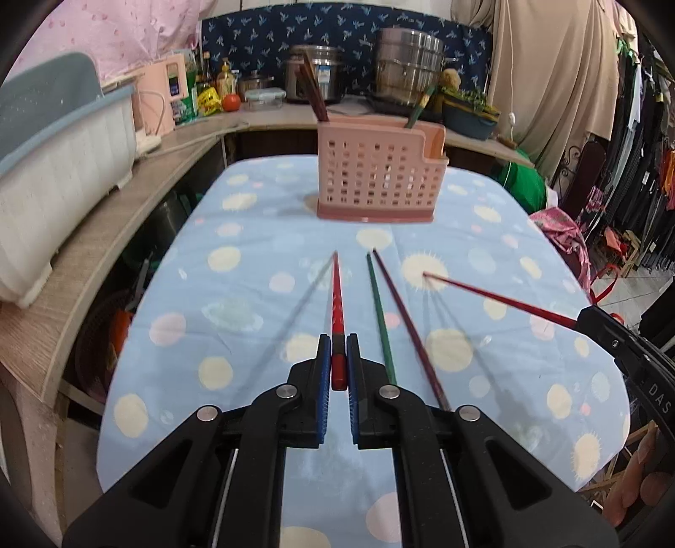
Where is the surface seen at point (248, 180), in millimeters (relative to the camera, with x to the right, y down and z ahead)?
(-176, -181, 465)

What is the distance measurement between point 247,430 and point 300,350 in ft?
0.601

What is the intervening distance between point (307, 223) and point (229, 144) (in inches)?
24.46

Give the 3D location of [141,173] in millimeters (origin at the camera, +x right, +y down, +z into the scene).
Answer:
(-380, -194, 367)

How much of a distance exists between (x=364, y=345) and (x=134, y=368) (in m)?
0.246

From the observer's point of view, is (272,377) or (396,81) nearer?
(272,377)

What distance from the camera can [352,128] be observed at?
28.0cm

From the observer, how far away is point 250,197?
0.421 m

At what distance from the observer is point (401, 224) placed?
38.1 centimetres

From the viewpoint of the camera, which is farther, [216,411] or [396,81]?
[396,81]

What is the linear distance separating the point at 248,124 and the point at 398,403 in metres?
0.776

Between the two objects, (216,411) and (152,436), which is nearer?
(216,411)

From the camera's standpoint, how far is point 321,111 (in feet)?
0.885

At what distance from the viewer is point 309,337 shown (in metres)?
0.247

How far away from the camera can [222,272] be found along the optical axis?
11.70 inches

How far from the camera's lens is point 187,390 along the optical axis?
194 millimetres

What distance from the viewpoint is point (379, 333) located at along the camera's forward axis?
25.2 centimetres

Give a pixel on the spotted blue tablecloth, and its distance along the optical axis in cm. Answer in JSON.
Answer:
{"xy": [253, 295], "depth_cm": 27.6}
